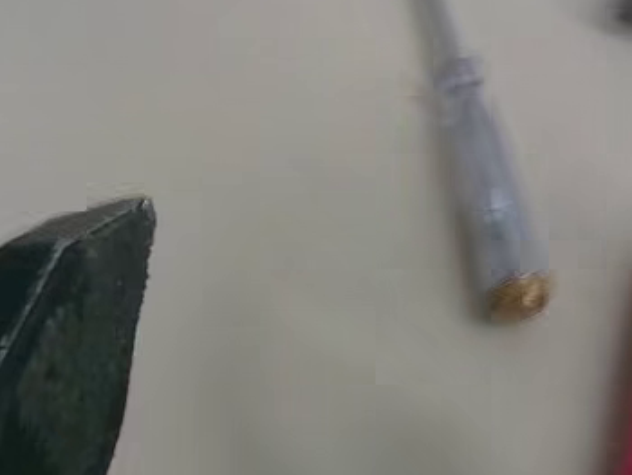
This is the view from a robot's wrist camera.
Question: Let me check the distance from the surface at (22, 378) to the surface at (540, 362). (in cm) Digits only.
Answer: 10.7

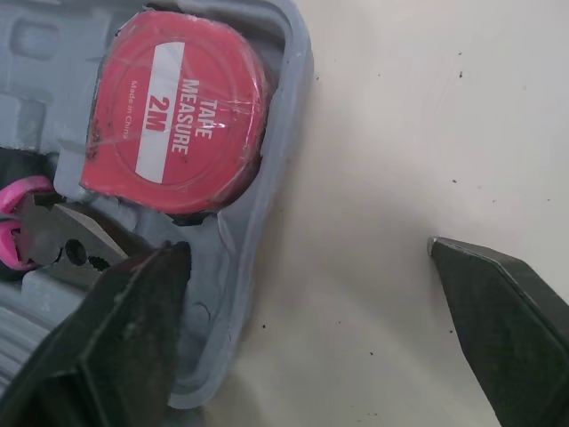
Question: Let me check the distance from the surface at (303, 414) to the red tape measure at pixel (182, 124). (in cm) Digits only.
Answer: 9.4

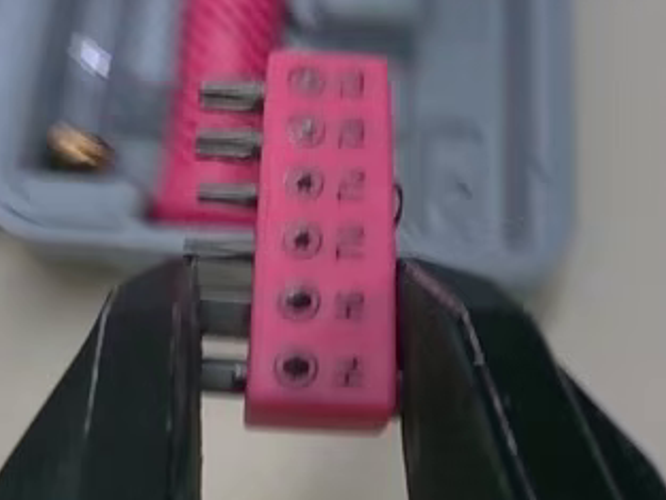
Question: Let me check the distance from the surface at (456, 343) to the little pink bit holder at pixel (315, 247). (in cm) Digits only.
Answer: 2.5

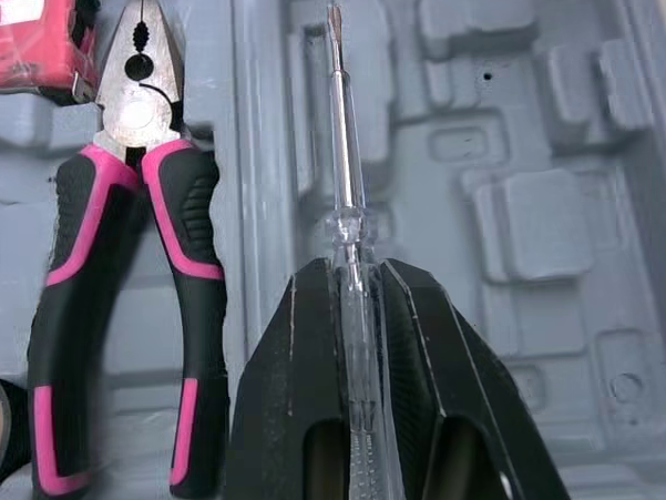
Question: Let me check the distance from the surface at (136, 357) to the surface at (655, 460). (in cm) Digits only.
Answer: 15.2

